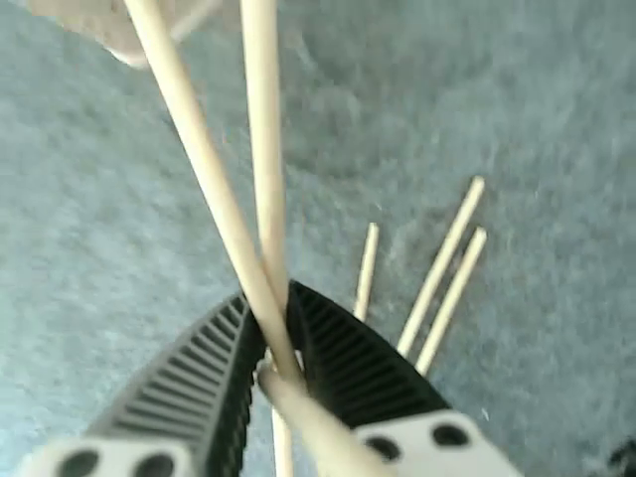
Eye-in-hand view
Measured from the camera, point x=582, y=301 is 234 mm away.
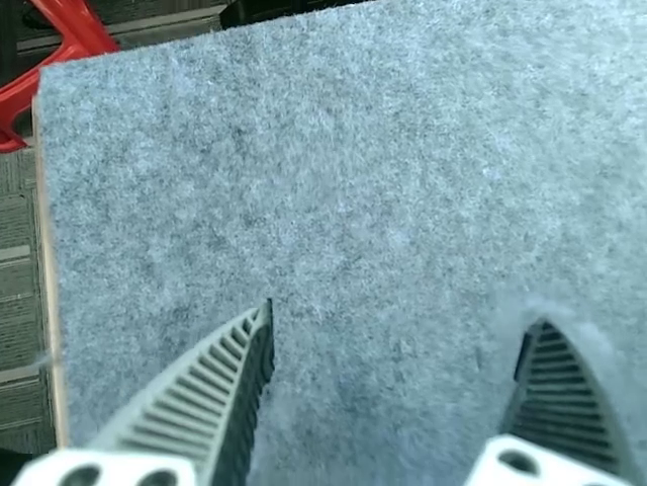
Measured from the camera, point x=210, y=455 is 81 mm away.
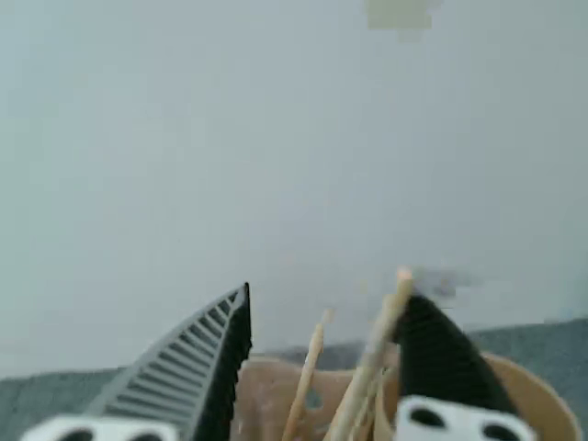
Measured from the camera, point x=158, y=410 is 78 mm away.
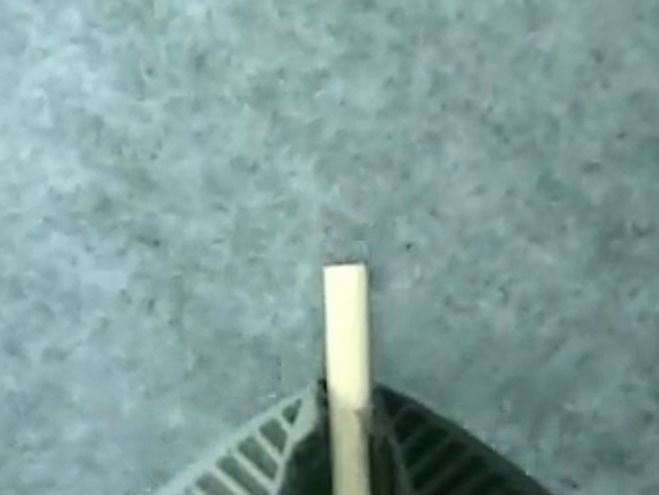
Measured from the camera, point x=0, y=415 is 130 mm away.
